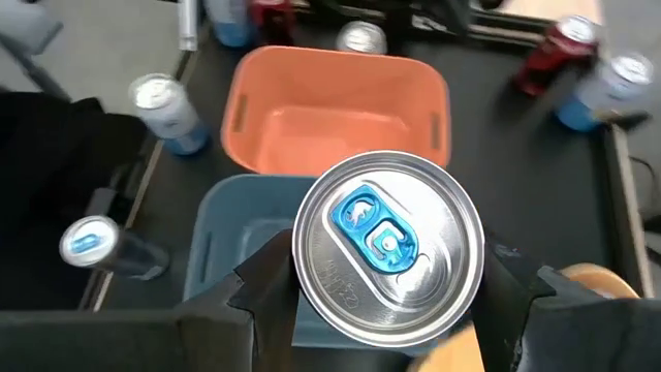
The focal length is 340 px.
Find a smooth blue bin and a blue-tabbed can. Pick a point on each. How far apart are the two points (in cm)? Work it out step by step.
Smooth blue bin: at (249, 206), depth ≈ 44.7 cm
Blue-tabbed can: at (621, 79), depth ≈ 46.5 cm
Offset in the image plane ≈ 54.6 cm
Depth offset = 46.5 − 44.7 = 1.8 cm
Distance = √(offset in the image plane² + depth offset²) = √(54.6² + 1.8²) = 54.6 cm
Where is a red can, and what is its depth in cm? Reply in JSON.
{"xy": [570, 42], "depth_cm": 49.1}
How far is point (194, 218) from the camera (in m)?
0.494
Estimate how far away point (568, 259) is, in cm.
49.6
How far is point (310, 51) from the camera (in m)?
0.468
